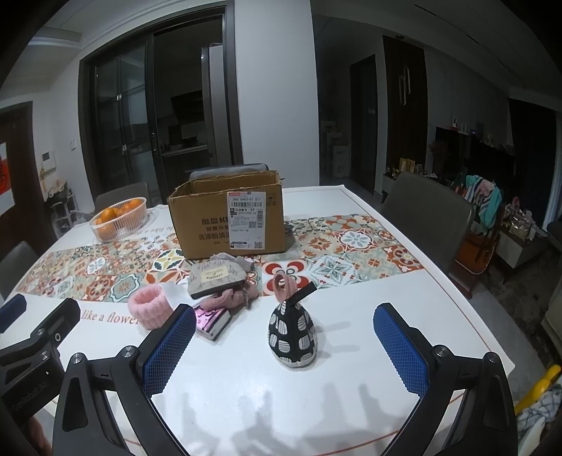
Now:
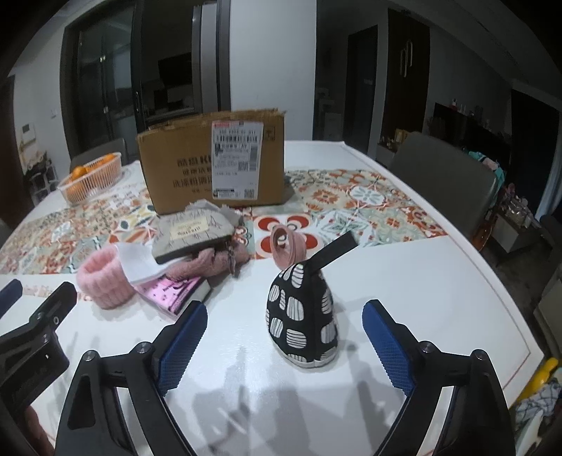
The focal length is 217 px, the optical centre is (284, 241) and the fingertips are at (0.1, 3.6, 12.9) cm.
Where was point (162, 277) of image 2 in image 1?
[197, 308]
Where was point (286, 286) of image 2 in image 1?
[278, 314]
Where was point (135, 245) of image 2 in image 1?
[171, 283]
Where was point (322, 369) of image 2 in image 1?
[303, 369]
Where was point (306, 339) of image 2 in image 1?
[290, 346]
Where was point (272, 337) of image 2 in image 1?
[271, 347]
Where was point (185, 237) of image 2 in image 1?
[212, 281]
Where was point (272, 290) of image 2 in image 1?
[272, 317]
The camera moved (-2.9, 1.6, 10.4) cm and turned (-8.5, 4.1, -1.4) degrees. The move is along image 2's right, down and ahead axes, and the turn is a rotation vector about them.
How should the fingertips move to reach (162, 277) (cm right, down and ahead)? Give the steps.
Same point in image 1: (197, 308)
Lens distortion: too large to triangulate
Estimated depth ≈ 20.2 cm
Right of the camera ≈ -12.9 cm
Down from the camera ≈ 3.8 cm
From the fingertips = (right, down, depth) - fingertips = (-12.9, 3.8, 20.2) - (0.1, 3.6, 12.9) = (-13.0, 0.2, 7.3) cm
Would closing now pinch that exact spot? no
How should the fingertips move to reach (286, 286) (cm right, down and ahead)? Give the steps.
Same point in image 1: (278, 314)
Lens distortion: small
Corrected for the turn = (278, 314) rotated by (8.5, -4.1, 1.4) degrees = (262, 280)
Disparity in x = 262 - 286 = -24 px
Pixels from centre = 262 - 284 = -22 px
Depth = (focal length × move right - pixels from centre × move ahead) / disparity = (217 × (-2.9) - (-22) × 10.4) / (-24) = (-629.3 - (-228.8)) / (-24) = -400.5 / (-24) = 16.7 cm
Right of the camera = (x - centre x) × depth / focal length = (286 - 284) × 16.7 / 217 = 0.2 cm
Down from the camera = (y - centre y) × depth / focal length = (286 - 241) × 16.7 / 217 = 3.5 cm
From the fingertips = (right, down, depth) - fingertips = (0.2, 3.5, 16.7) - (0.1, 3.6, 12.9) = (0.1, -0.1, 3.8) cm
Would closing now pinch that exact spot? no
